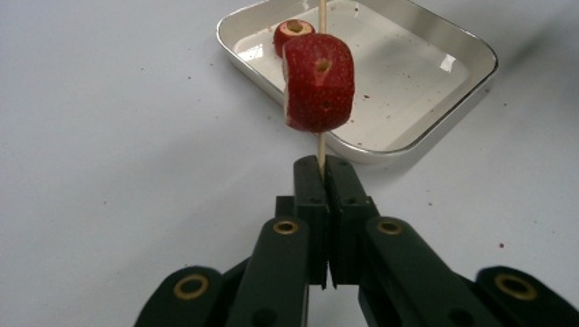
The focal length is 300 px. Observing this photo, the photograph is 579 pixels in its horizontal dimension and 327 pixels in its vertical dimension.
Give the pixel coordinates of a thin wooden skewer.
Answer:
(321, 145)

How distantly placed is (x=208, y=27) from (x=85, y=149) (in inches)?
4.96

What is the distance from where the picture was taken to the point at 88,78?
18.3 cm

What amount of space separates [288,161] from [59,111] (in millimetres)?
134

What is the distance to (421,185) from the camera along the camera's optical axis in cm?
15.6

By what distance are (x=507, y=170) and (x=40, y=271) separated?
23.3 cm

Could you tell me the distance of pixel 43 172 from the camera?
0.474 ft

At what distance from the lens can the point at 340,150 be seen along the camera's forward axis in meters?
0.153

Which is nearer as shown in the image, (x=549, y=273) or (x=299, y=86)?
(x=299, y=86)

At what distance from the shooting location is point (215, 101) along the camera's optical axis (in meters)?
0.180

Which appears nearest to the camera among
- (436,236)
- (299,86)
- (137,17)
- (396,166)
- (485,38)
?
(299,86)

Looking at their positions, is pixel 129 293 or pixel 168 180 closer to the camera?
pixel 129 293

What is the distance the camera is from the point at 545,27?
0.261 m

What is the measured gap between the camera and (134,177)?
0.480 feet

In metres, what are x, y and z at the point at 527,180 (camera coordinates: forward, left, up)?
(0.163, -0.133, -0.010)

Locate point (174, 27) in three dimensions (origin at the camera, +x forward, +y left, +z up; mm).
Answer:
(219, 85, 101)

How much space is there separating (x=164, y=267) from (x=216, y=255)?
0.022 m

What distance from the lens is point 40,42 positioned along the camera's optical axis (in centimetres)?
19.9
